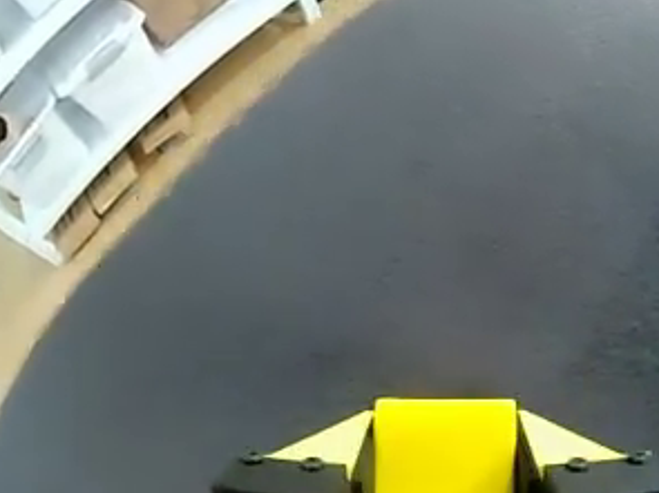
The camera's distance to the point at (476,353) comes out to 0.13 m.
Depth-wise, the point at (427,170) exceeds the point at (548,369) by 0.04 m.
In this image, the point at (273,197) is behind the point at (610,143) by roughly 0.03 m.
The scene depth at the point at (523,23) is 0.18 m.
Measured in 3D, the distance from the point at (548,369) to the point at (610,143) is 0.09 m.
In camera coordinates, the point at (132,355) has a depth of 0.17 m.
